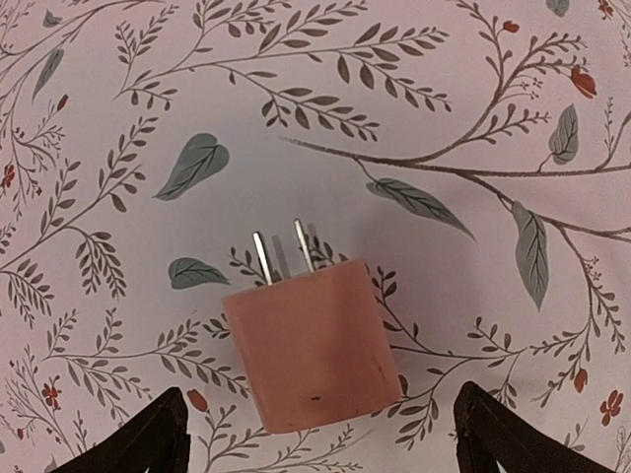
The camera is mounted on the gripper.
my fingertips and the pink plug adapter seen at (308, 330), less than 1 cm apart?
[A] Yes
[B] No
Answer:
[B] No
